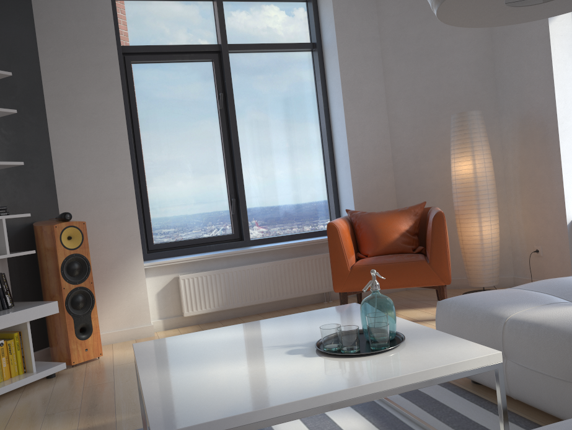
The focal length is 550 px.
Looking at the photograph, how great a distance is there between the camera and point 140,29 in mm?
5009

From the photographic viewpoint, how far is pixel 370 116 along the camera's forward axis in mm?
5200

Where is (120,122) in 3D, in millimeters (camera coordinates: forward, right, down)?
(4502, -1345, -751)

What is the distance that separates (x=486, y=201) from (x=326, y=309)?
2.34m

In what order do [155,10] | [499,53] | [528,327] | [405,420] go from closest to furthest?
[528,327], [405,420], [499,53], [155,10]

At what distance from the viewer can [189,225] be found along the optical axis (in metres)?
5.13

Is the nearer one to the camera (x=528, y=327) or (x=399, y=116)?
(x=528, y=327)

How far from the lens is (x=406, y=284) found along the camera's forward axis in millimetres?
4009

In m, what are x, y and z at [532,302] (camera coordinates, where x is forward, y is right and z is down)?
(2.41, 1.09, 0.39)

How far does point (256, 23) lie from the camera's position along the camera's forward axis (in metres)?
5.34

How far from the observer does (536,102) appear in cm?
437

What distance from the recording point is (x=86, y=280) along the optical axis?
3.94 metres

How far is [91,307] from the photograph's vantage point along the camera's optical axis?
13.0 feet

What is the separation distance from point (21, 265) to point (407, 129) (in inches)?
137

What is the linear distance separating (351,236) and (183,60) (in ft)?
7.40

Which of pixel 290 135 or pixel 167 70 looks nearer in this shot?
pixel 167 70

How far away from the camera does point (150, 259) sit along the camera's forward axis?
4.90 metres

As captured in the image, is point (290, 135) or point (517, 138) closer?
point (517, 138)

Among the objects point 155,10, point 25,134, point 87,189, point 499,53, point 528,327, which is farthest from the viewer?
point 155,10

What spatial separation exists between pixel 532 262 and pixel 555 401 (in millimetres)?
2813

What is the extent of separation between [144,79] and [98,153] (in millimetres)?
955

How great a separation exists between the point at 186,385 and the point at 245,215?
344 cm

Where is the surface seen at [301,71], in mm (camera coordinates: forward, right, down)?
(5484, 155, -1424)
